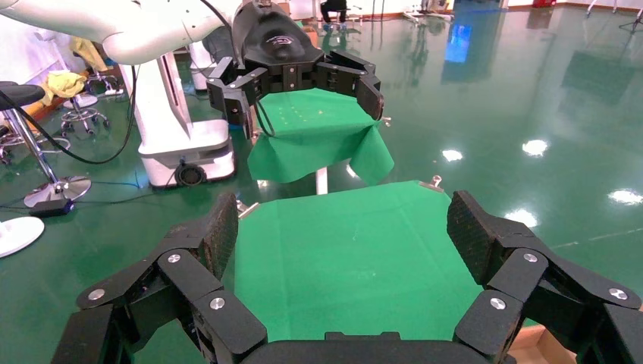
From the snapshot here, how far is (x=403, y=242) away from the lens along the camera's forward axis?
32.12 inches

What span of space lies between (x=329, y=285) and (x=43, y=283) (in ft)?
6.072

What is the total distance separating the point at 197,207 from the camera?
2297 mm

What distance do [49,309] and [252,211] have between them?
1.458 m

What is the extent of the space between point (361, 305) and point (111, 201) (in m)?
2.311

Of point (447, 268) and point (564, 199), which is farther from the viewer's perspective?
point (564, 199)

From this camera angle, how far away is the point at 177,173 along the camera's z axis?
7.907 feet

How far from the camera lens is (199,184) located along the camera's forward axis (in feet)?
8.239

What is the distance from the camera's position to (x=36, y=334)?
1510 millimetres

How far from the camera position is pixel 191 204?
2.315 m

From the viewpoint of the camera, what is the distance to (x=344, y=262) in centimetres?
76.1

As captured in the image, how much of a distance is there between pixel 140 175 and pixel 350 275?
7.917 feet

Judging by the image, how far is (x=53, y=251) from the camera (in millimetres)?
1936

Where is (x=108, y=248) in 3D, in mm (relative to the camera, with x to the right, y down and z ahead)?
(-1290, 376, 1970)

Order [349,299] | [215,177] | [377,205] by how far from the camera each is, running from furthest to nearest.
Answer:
1. [215,177]
2. [377,205]
3. [349,299]

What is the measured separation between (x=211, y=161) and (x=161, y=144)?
362 mm

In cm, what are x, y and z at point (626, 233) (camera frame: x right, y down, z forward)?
(164.7, 26.2, 178.0)

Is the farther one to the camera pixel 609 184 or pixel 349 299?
pixel 609 184

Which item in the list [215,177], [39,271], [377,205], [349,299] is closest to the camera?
[349,299]

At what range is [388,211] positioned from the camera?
917mm

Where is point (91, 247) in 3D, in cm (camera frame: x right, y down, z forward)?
(-140.1, 37.3, 197.6)

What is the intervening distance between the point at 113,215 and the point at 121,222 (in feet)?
0.378
